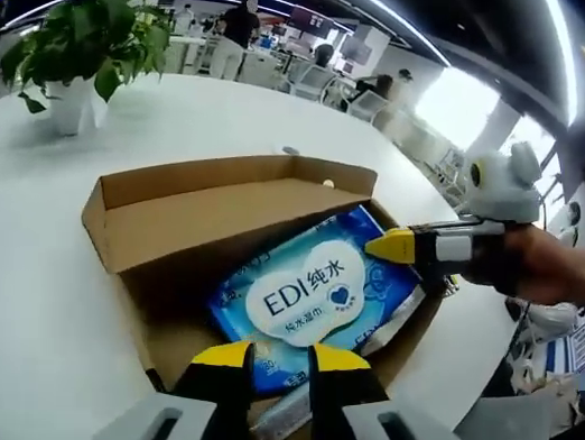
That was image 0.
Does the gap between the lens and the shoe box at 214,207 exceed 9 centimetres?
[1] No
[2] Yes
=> [2]
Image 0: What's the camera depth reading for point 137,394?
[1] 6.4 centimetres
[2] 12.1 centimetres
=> [2]
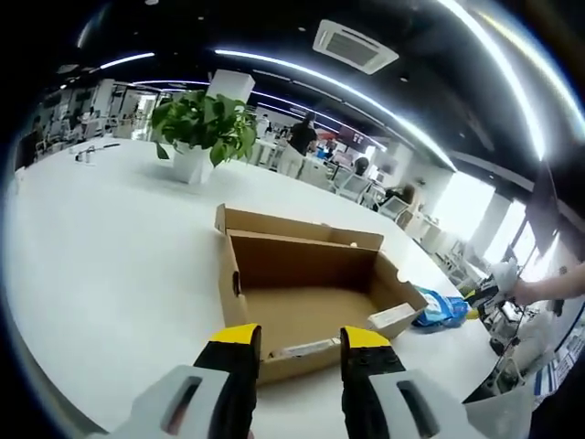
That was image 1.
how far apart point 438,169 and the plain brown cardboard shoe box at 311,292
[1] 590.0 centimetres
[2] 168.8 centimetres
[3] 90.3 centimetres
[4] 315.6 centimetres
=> [1]
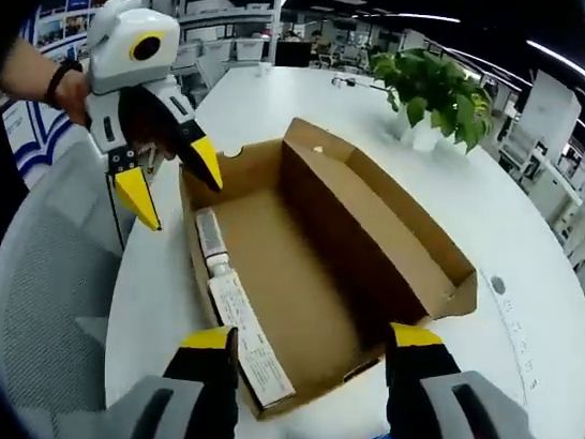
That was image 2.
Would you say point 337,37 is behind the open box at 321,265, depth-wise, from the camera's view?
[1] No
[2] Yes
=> [2]
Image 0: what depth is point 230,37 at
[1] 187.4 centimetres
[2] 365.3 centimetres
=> [1]
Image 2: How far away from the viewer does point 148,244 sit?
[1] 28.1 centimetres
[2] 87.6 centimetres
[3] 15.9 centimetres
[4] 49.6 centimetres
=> [1]
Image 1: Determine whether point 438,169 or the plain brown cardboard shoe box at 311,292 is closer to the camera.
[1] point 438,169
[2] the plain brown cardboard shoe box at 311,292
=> [2]
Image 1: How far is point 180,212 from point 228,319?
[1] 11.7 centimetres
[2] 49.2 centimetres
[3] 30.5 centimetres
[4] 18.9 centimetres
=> [3]
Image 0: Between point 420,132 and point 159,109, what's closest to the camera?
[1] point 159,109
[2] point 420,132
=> [1]
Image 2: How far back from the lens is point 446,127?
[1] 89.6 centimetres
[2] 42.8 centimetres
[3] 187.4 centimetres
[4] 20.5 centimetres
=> [2]
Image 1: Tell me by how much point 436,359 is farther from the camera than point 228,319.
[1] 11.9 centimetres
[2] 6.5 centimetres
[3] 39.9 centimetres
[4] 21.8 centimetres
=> [2]
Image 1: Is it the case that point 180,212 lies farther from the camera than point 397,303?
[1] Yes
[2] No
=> [1]
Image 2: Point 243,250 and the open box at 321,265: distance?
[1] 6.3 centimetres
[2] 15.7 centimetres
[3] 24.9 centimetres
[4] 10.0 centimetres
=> [4]
